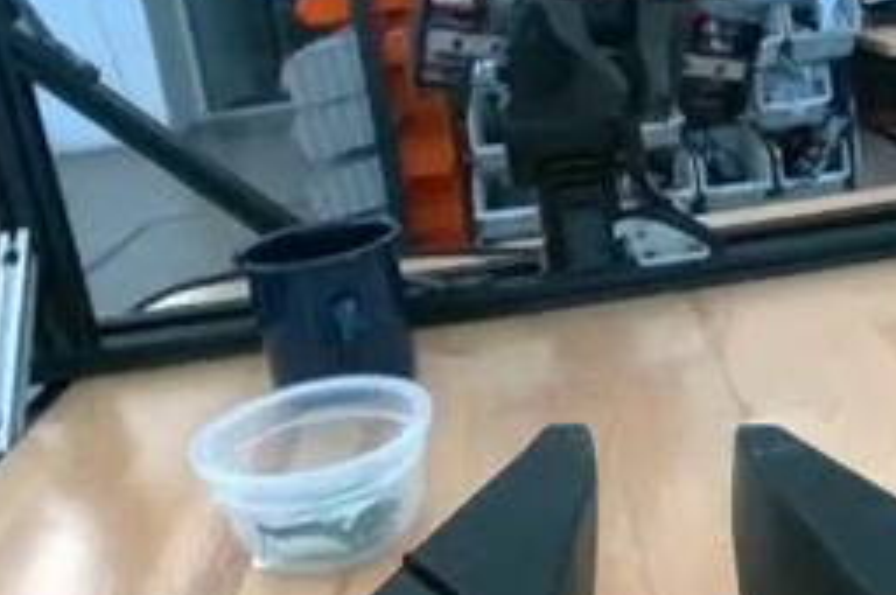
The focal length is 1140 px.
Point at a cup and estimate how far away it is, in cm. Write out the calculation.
Pixel: (320, 267)
Opposite edges: (257, 315), (399, 294)
Apparent size = sqrt((399 - 257)**2 + (315 - 294)**2) = 144 px
Actual size ~ 8.2 cm
Distance from the camera = focal length * actual size / apparent size = 1140 * 8.2 / 144 = 64.9 cm
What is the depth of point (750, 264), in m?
0.77
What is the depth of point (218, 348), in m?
0.77
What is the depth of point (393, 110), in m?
2.82
